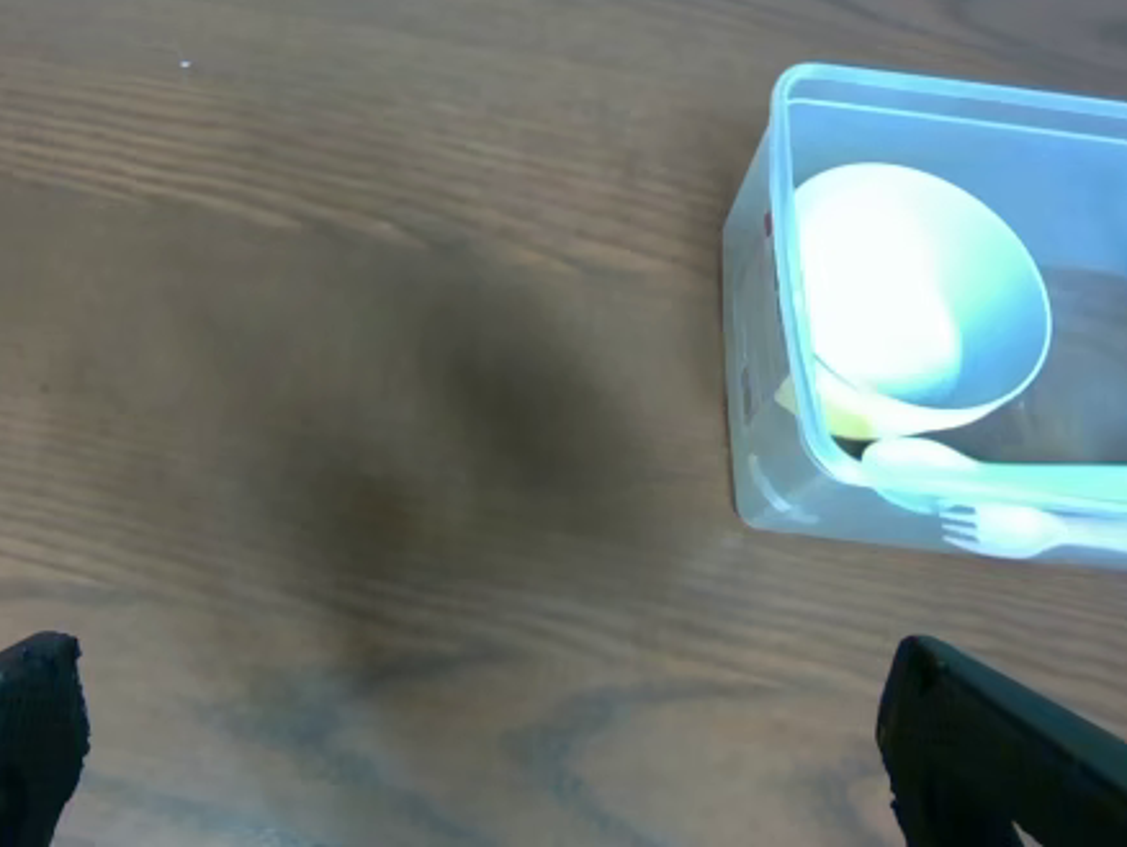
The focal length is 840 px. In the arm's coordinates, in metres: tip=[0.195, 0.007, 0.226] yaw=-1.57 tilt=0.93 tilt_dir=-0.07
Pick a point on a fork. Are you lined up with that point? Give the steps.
Fork: at (1071, 531)
Where the gripper would land if lowered straight down: (407, 766)
Error right in the image ≈ 0.246 m
Error up in the image ≈ 0.081 m
Image right, in the arm's axes = (cos(yaw), sin(yaw)) = (cos(-1.57), sin(-1.57)) = (0.001, -1.000)
Image up, in the arm's axes = (-sin(yaw), cos(yaw)) = (1.000, 0.001)
Move = error right × image right + error up × image up = 0.246 × (0.001, -1.000) + 0.081 × (1.000, 0.001) = (0.081, -0.246) m
Goal = tip + move = (0.195, 0.007) + (0.081, -0.246) = (0.276, -0.239) m
Length of the move = √(0.081² + (-0.246)²) = 0.259 m
Lined up (within 0.02 m)? 0.259 ≥ 0.02, so no
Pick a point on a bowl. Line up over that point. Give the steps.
Bowl: at (917, 284)
Where the gripper would land if lowered straight down: (407, 766)
Error right in the image ≈ 0.225 m
Error up in the image ≈ 0.203 m
Image right, in the arm's axes = (cos(yaw), sin(yaw)) = (cos(-1.57), sin(-1.57)) = (0.001, -1.000)
Image up, in the arm's axes = (-sin(yaw), cos(yaw)) = (1.000, 0.001)
Move = error right × image right + error up × image up = 0.225 × (0.001, -1.000) + 0.203 × (1.000, 0.001) = (0.203, -0.225) m
Goal = tip + move = (0.195, 0.007) + (0.203, -0.225) = (0.398, -0.218) m
Length of the move = √(0.203² + (-0.225)²) = 0.303 m
Already lined up (within 0.02 m)? 0.303 ≥ 0.02, so no
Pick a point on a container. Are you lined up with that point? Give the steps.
Container: at (755, 335)
Where the gripper would land if lowered straight down: (407, 766)
Error right in the image ≈ 0.133 m
Error up in the image ≈ 0.160 m
Image right, in the arm's axes = (cos(yaw), sin(yaw)) = (cos(-1.57), sin(-1.57)) = (0.001, -1.000)
Image up, in the arm's axes = (-sin(yaw), cos(yaw)) = (1.000, 0.001)
Move = error right × image right + error up × image up = 0.133 × (0.001, -1.000) + 0.160 × (1.000, 0.001) = (0.160, -0.133) m
Goal = tip + move = (0.195, 0.007) + (0.160, -0.133) = (0.355, -0.126) m
Length of the move = √(0.160² + (-0.133)²) = 0.208 m
Lined up (within 0.02 m)? 0.208 ≥ 0.02, so no
